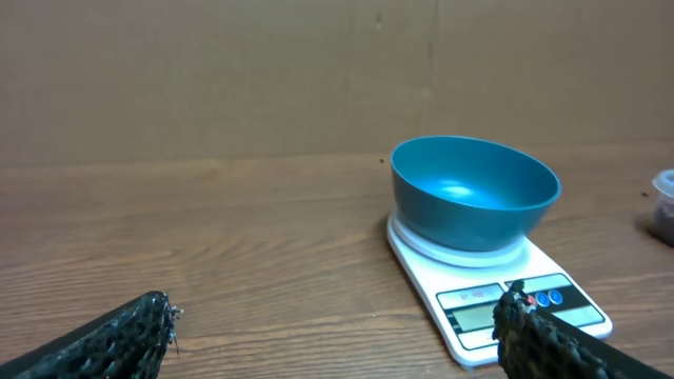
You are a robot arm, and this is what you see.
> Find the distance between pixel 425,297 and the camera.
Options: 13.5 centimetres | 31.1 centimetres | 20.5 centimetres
31.1 centimetres
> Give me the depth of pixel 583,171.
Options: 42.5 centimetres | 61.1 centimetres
61.1 centimetres
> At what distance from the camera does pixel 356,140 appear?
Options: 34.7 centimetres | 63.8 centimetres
63.8 centimetres
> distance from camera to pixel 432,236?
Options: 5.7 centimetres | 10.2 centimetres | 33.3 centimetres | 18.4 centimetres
33.3 centimetres
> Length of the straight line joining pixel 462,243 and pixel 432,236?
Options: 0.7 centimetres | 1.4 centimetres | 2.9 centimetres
2.9 centimetres
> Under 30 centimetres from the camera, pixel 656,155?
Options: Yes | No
No
